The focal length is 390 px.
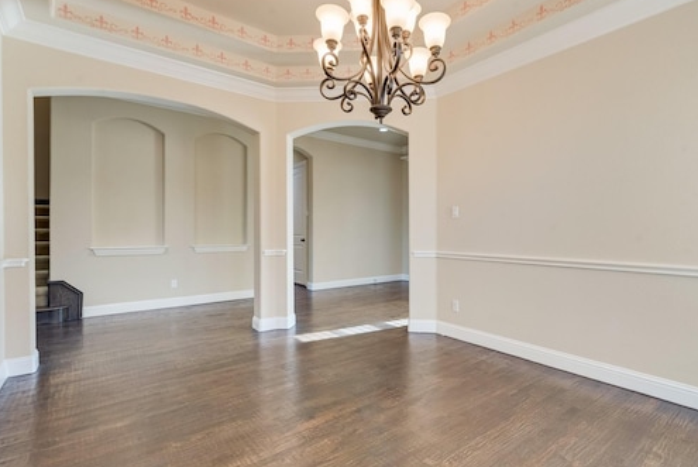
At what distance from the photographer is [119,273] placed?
548 centimetres

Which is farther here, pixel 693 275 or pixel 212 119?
pixel 212 119

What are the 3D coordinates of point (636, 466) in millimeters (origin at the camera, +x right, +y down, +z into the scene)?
(1400, 1130, 1769)

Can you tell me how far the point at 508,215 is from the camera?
346 centimetres

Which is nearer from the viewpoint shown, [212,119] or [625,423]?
[625,423]

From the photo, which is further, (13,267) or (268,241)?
(268,241)

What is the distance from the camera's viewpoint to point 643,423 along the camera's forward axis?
2.15 meters

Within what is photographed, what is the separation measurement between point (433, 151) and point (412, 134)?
0.30m

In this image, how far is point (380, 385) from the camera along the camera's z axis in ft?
9.33

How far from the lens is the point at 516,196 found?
11.1ft

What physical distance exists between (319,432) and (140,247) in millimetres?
4379

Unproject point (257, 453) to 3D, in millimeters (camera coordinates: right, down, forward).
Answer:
(-456, 1124, 2054)

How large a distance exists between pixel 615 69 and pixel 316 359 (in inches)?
129

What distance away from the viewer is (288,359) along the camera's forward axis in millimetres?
3498

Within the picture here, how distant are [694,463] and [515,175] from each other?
233cm

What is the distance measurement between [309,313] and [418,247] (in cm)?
188

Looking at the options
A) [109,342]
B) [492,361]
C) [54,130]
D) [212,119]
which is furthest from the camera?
[212,119]

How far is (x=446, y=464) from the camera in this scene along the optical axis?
1.86 m

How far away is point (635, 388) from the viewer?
257 cm

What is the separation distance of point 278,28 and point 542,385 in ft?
12.3

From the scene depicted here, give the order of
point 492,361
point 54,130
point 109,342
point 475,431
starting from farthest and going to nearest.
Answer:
point 54,130, point 109,342, point 492,361, point 475,431

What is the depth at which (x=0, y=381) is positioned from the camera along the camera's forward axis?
3090 mm

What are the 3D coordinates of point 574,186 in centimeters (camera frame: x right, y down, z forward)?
(179, -37, 294)
